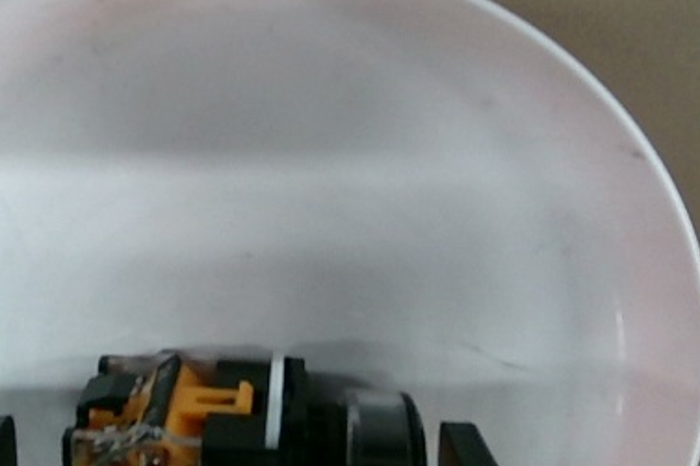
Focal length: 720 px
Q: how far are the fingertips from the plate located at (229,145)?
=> Around 7.0 centimeters.
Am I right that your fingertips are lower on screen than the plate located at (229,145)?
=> Yes.
